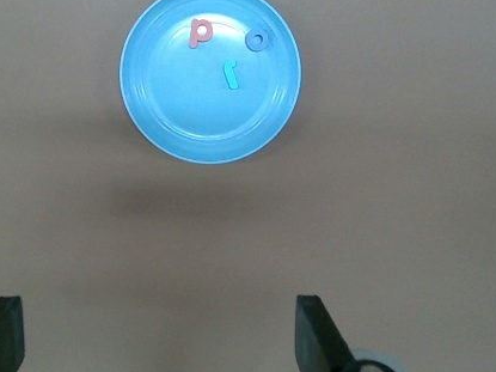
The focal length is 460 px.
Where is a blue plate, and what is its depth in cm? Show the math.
Pixel: (212, 60)
Edge pixels: (120, 73), (300, 73)
Apparent span = 300 - 120 = 180 px
Actual span: about 19.9 cm
Distance from the camera = focal length * actual span / apparent span = 460 * 19.9 / 180 = 50.9 cm
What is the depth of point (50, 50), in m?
0.530
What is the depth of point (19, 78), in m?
0.537
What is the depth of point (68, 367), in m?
0.616
